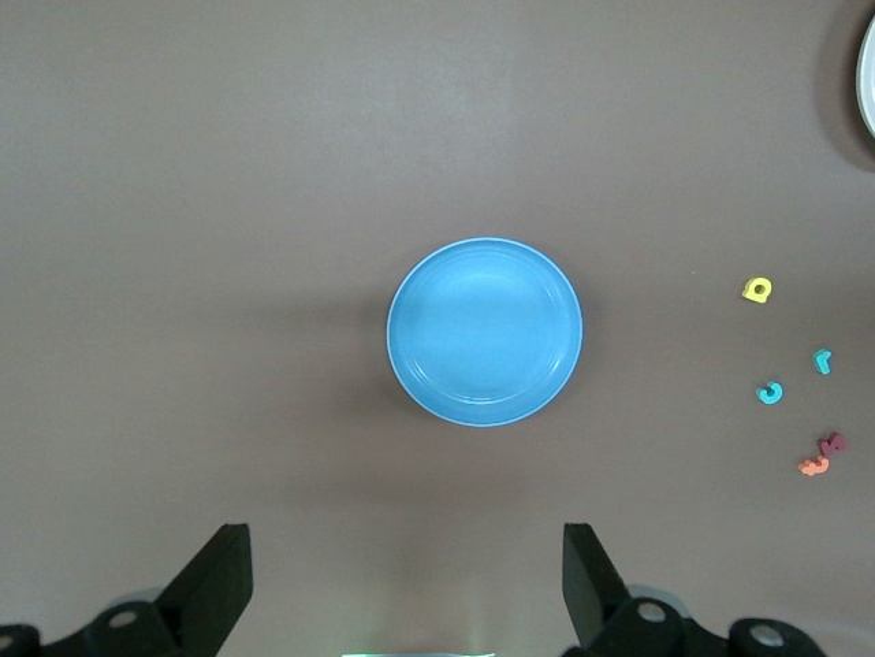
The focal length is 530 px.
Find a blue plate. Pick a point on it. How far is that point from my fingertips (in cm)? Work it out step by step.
Where the fingertips would meet: pixel (408, 535), depth ~ 16.4 cm
Blue plate: pixel (484, 331), depth ~ 55.5 cm
Forward = object depth - fingertip depth = 55.5 - 16.4 = 39.1 cm
Right of the fingertips ~ 5.5 cm
Down from the fingertips ~ -6.5 cm
Distance = sqrt(forward**2 + right**2 + down**2) = sqrt(39.1**2 + 5.5**2 + (-6.5)**2) = 40.0 cm
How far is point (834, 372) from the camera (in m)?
0.584
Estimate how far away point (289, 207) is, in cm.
52.1
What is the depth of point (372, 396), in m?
0.574
